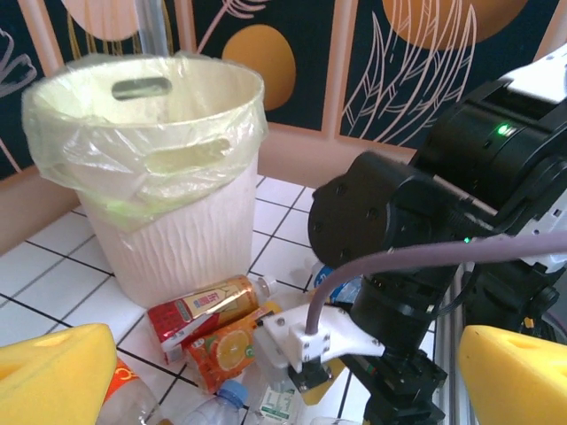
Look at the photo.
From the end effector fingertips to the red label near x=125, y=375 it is 37 centimeters.
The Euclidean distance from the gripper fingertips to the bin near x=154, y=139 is 29 centimeters.
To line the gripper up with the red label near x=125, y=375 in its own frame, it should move 18 centimeters to the left and 26 centimeters down.
